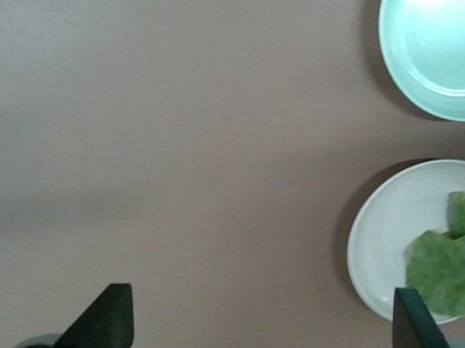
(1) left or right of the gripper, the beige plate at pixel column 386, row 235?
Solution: right
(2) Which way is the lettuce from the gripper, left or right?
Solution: right
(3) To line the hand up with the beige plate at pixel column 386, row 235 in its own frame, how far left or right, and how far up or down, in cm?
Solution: right by 11.6, then down by 7.2
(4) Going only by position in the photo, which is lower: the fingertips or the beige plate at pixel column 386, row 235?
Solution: the fingertips
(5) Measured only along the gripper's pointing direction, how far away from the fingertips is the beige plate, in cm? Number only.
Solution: 32.6
